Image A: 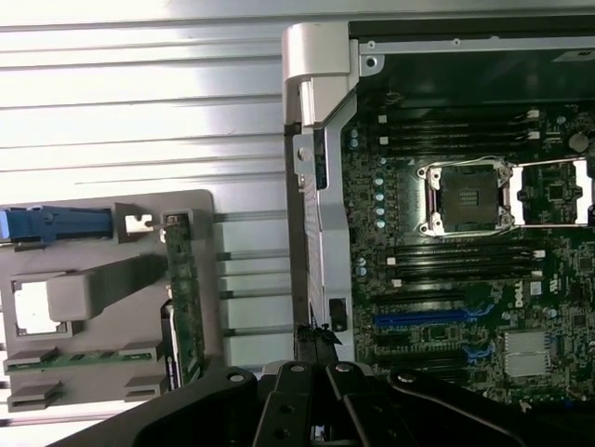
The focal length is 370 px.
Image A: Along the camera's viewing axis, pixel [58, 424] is 38 centimeters out.
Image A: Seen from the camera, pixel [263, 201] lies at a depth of 38 centimeters.
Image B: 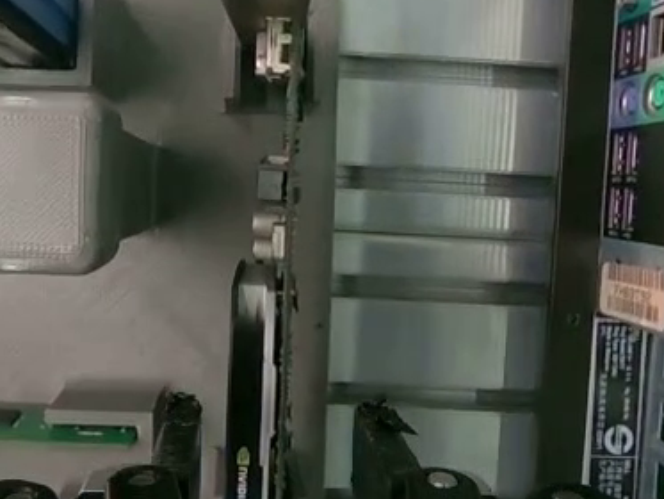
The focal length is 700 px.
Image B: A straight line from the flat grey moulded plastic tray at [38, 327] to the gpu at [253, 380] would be 11 centimeters long.
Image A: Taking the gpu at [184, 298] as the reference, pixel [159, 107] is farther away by 6 centimeters.
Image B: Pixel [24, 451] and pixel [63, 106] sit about 18 centimeters from each other.
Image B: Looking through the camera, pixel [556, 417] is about 26 centimeters away.
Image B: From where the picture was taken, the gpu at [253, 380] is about 18 centimeters away.
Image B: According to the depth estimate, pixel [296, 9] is 15 centimeters from the camera.
